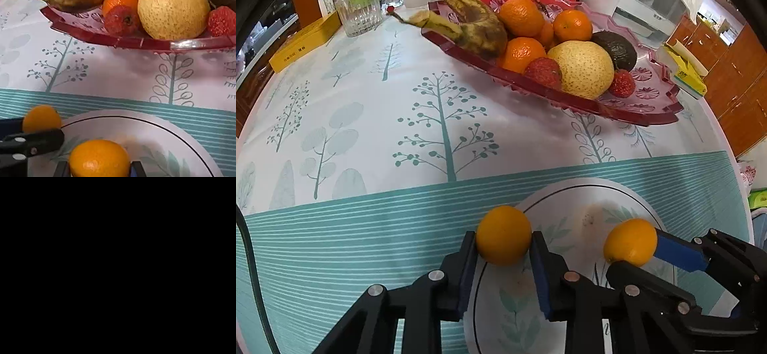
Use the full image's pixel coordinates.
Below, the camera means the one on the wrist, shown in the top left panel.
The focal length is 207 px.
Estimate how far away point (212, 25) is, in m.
0.150
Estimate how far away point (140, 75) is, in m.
0.193
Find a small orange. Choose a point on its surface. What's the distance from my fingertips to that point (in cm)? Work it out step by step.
Where the fingertips would meet: at (100, 169), depth ≈ 12.9 cm
Small orange: at (99, 164), depth ≈ 10.9 cm
Ahead = object depth - fingertip depth = 10.9 - 12.9 = -2.0 cm
Right of the fingertips ≈ -0.1 cm
Down from the fingertips ≈ -0.9 cm
Straight-line distance = sqrt(ahead^2 + right^2 + down^2) = sqrt((-2.0)^2 + (-0.1)^2 + (-0.9)^2) = 2.2 cm
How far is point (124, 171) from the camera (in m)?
0.113
